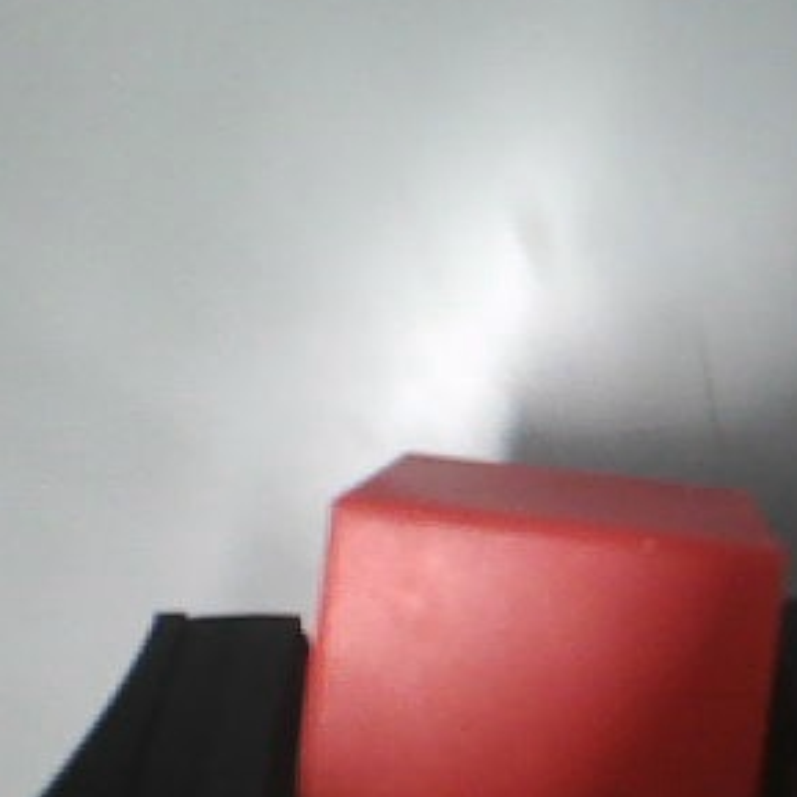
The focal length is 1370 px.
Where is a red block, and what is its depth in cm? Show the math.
Location: (541, 666)
Opposite edges: (308, 701), (763, 752)
Span in the image = sqrt((763 - 308)^2 + (752 - 701)^2) = 458 px
Real span ≈ 3.3 cm
Depth = focal length * real span / span in the image = 1370 * 3.3 / 458 = 9.9 cm
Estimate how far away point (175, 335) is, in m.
0.18
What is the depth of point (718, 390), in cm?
17.0
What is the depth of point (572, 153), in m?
0.17
